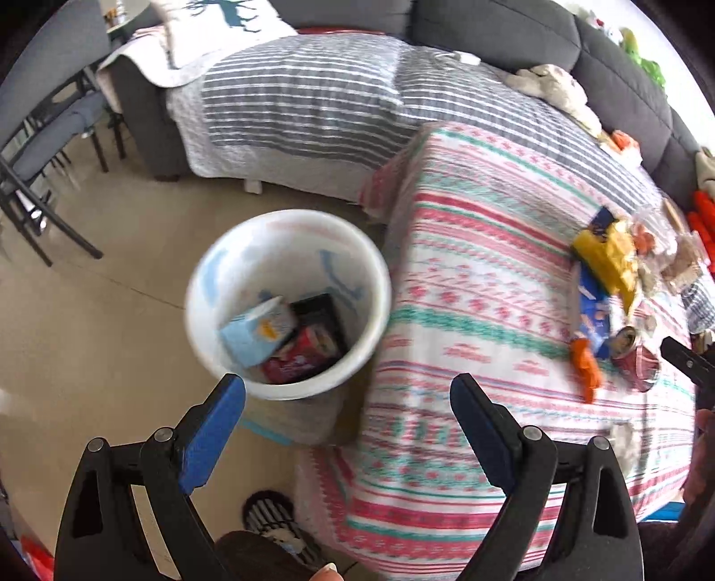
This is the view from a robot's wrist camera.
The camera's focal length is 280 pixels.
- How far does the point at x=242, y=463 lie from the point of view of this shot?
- Maybe 16.7 inches.
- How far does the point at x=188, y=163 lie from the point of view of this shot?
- Maybe 23.9 inches.
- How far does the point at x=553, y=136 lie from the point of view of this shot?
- Maybe 13.8 inches.
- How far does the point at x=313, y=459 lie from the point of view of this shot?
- Maybe 13.0 inches.
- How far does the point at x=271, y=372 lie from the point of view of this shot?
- Maybe 12.5 inches.
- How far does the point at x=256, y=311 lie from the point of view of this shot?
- Maybe 12.1 inches.
